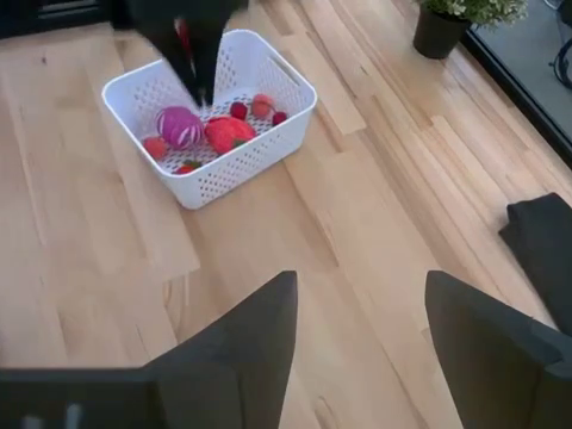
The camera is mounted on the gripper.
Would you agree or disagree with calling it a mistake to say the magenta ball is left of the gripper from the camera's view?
disagree
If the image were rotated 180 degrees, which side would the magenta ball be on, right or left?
right
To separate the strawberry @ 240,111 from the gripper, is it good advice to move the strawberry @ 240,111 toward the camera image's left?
yes
